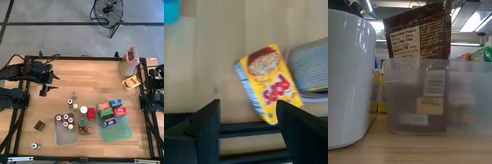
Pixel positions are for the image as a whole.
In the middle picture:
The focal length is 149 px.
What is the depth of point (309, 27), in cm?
32.7
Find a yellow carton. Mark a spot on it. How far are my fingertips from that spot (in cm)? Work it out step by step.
Where the fingertips would meet: pixel (250, 106), depth ≈ 10.9 cm
Yellow carton: pixel (270, 86), depth ≈ 24.8 cm
Ahead = object depth - fingertip depth = 24.8 - 10.9 = 13.9 cm
Right of the fingertips ≈ 4.8 cm
Down from the fingertips ≈ -0.9 cm
Total distance = √(ahead² + right² + down²) = √(13.9² + 4.8² + (-0.9)²) = 14.7 cm
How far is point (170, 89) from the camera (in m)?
0.245
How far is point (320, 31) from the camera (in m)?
0.334
